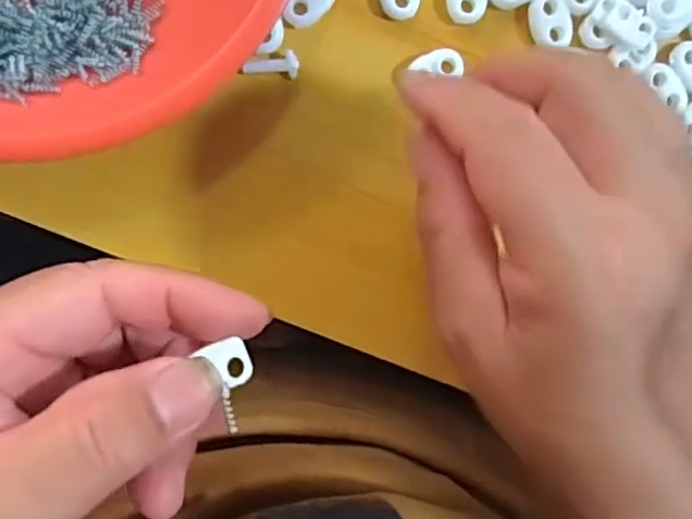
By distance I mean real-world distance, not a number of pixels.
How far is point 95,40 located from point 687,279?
0.198 meters

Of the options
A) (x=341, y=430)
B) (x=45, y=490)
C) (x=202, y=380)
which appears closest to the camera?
(x=45, y=490)

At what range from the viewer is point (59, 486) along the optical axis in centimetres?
14.7

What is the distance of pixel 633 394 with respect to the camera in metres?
0.163

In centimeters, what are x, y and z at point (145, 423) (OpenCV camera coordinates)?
(-4.5, 3.6, 15.6)

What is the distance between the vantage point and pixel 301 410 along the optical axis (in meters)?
0.286

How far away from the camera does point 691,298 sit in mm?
159

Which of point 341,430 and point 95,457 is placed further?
point 341,430

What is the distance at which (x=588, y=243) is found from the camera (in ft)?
0.477

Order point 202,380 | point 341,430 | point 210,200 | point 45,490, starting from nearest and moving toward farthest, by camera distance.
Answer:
point 45,490
point 202,380
point 210,200
point 341,430

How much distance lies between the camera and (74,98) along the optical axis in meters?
0.224

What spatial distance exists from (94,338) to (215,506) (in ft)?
0.311

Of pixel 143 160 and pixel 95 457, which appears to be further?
pixel 143 160

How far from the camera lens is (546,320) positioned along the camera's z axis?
0.153 m

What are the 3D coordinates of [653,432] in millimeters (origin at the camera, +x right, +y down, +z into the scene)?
(77, 43, 171)

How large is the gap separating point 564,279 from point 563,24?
136 mm

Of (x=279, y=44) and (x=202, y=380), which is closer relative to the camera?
(x=202, y=380)

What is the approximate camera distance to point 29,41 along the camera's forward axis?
0.223 metres

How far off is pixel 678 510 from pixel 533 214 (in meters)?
0.093

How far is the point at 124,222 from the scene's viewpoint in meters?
0.250

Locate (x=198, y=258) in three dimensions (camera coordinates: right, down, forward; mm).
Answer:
(-55, -1, 252)

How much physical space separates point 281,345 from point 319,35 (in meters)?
0.163
